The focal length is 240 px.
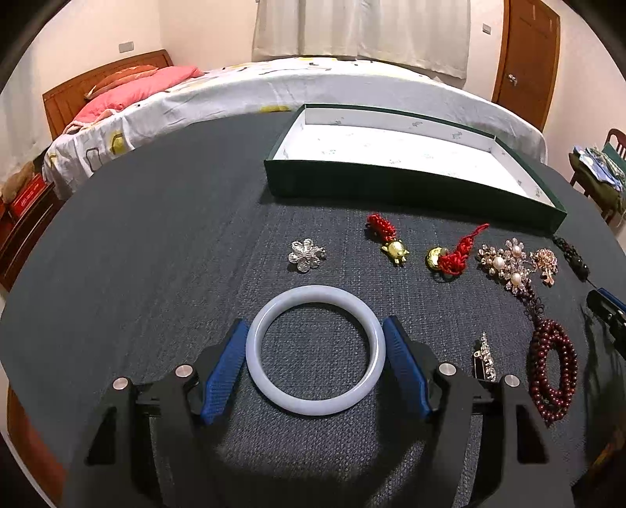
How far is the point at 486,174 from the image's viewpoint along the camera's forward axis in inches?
9.63

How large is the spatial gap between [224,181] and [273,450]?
236 mm

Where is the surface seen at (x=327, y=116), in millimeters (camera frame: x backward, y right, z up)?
(-314, 18, 218)

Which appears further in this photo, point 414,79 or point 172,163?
point 414,79

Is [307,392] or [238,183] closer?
[307,392]

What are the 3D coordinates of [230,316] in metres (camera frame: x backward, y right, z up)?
(-0.128, -0.048, -0.032)

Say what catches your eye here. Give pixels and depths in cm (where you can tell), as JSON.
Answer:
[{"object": "rhinestone clip", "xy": [484, 362], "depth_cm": 9.8}, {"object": "silver flower brooch", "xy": [306, 253], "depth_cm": 14.7}, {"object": "pale jade bangle", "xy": [315, 349]}, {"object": "dark red bead string", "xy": [551, 371]}]

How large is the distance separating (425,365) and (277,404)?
0.219ft

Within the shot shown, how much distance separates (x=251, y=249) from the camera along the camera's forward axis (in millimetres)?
161

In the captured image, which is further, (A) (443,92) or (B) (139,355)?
(A) (443,92)

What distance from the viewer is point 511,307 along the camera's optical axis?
0.125 m

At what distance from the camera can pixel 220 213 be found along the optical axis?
18.9 cm

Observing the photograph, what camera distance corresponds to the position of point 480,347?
0.109 m

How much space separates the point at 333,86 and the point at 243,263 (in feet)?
1.675

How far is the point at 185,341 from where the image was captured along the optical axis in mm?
116

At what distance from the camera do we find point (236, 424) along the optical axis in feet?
0.293

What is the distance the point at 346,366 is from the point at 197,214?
17.2 centimetres

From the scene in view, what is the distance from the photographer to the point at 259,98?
1.544 feet
